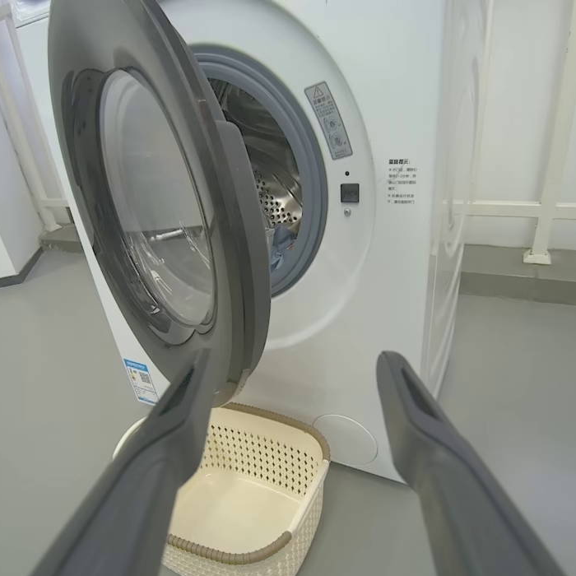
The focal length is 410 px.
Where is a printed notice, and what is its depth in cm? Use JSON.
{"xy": [403, 171], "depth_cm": 40.8}
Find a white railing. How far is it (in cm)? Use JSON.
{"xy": [550, 211], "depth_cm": 103.1}
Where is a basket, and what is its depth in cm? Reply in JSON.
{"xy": [246, 517], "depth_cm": 60.4}
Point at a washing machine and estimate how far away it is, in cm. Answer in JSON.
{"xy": [257, 122], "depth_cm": 49.6}
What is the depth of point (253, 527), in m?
0.588
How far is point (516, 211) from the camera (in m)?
1.057
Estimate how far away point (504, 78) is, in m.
0.989
